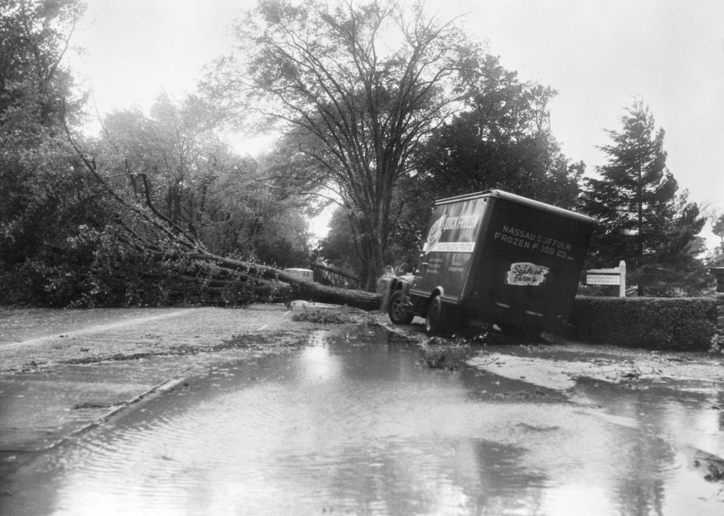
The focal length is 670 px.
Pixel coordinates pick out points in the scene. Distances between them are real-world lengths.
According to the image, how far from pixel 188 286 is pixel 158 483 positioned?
16.7 metres

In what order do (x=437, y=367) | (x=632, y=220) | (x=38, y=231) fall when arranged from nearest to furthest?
(x=437, y=367)
(x=38, y=231)
(x=632, y=220)

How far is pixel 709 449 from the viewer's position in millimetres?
4770

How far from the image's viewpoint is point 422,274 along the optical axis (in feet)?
51.1

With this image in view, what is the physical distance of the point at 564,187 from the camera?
42062 millimetres

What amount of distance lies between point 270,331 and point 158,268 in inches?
299

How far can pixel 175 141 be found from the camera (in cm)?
3853

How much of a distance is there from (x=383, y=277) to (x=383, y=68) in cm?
1580

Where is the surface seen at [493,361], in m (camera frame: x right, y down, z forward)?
(1.93, 1.51, 9.78)

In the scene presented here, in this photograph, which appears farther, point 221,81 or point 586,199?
point 586,199

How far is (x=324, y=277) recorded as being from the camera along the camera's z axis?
5250 cm

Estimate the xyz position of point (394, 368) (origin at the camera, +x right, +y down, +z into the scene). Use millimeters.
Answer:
(425, 1433, 8648)

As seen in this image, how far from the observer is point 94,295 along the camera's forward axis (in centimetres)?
1931

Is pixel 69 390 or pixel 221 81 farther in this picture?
pixel 221 81

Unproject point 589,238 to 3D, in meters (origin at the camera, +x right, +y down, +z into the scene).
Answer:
(4.40, -0.39, 12.94)

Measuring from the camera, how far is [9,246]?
1989 centimetres

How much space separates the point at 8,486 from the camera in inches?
141

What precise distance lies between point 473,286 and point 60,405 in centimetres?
836

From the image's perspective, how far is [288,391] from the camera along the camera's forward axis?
22.2 ft

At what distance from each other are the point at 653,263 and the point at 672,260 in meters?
1.07

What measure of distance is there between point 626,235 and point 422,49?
60.0 ft

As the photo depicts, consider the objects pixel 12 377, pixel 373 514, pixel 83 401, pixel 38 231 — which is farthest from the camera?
pixel 38 231

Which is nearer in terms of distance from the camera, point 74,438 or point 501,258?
point 74,438
